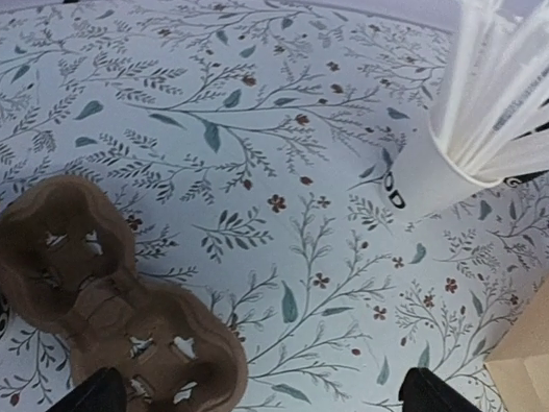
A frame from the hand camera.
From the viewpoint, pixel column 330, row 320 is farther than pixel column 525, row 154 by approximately 6.3 cm.
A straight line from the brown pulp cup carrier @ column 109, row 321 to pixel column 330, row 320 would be 17.5 cm long.
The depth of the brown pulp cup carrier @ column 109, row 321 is 20.6 cm.
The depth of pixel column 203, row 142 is 32.9 cm.
